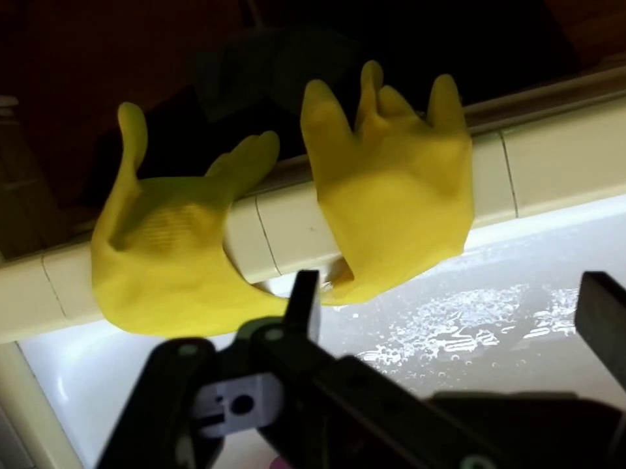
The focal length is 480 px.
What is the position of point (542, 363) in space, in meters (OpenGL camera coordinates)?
(0.249, -0.141, -0.501)

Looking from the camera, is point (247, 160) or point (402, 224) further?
point (247, 160)

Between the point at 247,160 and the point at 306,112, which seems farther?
the point at 247,160

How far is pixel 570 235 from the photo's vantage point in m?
0.45

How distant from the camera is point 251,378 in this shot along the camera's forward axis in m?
0.11

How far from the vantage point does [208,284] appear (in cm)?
32.1

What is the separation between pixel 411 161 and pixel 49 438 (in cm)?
36.8

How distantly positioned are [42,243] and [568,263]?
543mm

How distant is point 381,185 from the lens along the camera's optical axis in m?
0.27

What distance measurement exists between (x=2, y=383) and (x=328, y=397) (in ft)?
1.31

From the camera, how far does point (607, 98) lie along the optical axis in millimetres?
258

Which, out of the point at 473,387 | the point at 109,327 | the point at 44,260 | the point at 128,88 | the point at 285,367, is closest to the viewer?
the point at 285,367

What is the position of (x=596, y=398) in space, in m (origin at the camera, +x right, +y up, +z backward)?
(0.313, -0.181, -0.502)

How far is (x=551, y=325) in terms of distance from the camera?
1.594ft

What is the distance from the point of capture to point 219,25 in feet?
3.80

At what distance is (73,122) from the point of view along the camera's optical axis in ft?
4.25

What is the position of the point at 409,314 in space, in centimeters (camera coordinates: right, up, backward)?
(10.4, -8.6, -50.6)

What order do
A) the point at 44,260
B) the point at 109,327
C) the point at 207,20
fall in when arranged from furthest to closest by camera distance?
the point at 207,20 → the point at 109,327 → the point at 44,260

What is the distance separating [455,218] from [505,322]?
27.5 cm

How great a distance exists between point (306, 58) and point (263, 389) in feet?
3.22

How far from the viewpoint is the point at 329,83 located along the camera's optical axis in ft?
3.34

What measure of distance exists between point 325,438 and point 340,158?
20.5cm

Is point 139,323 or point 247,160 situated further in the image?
point 247,160
